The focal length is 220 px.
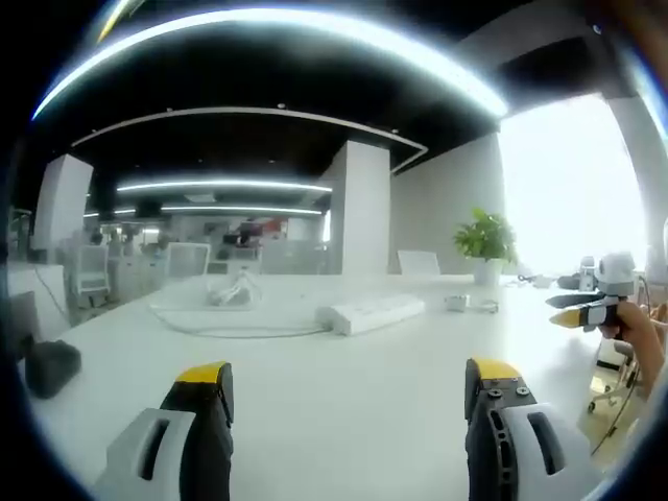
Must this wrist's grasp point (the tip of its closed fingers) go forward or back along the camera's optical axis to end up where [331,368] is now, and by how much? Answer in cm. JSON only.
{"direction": "forward", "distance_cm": 7.3}

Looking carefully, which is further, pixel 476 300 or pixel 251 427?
pixel 476 300

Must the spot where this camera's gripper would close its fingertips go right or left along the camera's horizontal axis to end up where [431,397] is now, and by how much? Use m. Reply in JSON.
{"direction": "right", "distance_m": 0.076}

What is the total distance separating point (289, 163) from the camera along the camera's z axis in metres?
4.07

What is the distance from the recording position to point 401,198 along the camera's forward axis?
159.52 inches

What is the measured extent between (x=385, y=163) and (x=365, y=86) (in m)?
1.91

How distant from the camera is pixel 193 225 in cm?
395.5

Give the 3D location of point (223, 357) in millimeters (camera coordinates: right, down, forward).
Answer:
(-124, 104, 191)

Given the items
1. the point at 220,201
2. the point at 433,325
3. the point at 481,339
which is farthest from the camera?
the point at 220,201

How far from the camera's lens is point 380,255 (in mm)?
3771

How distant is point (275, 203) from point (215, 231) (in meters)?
1.51

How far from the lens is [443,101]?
1.98 meters

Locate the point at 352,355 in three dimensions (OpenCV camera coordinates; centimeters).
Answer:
(1.1, 10.7, 22.8)

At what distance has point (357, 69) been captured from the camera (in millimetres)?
1732

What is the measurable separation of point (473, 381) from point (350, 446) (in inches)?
3.25

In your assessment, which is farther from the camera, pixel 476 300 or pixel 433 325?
pixel 476 300

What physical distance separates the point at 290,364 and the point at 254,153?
434.4 cm

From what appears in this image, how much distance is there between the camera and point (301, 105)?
2434mm

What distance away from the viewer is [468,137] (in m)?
2.31

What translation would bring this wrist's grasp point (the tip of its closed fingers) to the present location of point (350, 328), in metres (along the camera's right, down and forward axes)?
(0.014, 0.047, 0.174)

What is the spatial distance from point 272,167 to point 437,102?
337.3cm

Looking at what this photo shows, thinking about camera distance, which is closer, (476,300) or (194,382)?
(194,382)

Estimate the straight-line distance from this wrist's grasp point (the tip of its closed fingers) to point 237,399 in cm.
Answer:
9.9

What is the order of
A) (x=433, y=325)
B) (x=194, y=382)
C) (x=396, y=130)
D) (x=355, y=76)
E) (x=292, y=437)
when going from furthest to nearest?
(x=396, y=130), (x=355, y=76), (x=433, y=325), (x=292, y=437), (x=194, y=382)

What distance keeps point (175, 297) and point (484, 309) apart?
0.67 metres

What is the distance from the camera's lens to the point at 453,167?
2.69m

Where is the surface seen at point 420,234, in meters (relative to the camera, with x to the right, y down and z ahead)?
(1.271, -0.393, 3.426)
